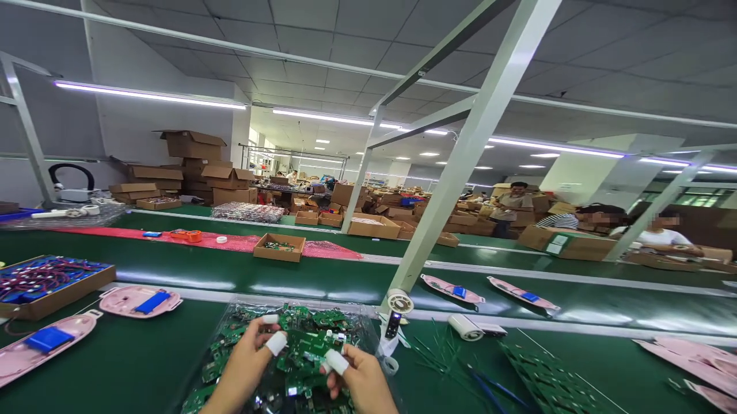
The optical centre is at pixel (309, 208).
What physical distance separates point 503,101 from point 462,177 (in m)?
0.191

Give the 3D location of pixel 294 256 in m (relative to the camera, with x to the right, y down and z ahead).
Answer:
(-0.065, 0.285, 0.808)

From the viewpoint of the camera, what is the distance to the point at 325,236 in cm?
123.5

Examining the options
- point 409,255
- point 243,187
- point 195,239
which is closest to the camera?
point 409,255

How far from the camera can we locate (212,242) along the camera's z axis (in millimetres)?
909

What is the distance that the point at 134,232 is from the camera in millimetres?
909

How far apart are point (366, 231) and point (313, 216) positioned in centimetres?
49.7

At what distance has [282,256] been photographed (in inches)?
31.37

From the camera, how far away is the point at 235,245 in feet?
3.027

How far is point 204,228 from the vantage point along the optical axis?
1247 millimetres

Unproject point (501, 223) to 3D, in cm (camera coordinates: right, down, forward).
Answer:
(473.8, 48.8, 446.6)

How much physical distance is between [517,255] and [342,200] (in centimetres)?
213.7

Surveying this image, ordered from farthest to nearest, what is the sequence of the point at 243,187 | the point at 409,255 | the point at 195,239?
the point at 243,187
the point at 195,239
the point at 409,255

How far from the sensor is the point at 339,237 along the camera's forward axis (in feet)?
4.042

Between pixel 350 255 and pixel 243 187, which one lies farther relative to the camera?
pixel 243 187

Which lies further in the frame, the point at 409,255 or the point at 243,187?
the point at 243,187

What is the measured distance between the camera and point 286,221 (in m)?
1.412

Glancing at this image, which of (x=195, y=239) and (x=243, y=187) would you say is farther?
(x=243, y=187)

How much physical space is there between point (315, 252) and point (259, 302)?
0.440 metres

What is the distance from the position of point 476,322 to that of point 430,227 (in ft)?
1.449

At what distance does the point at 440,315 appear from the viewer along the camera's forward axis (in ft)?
1.938

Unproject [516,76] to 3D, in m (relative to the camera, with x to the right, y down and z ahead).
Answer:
(0.373, -0.314, 0.326)

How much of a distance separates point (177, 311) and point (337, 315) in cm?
41.3
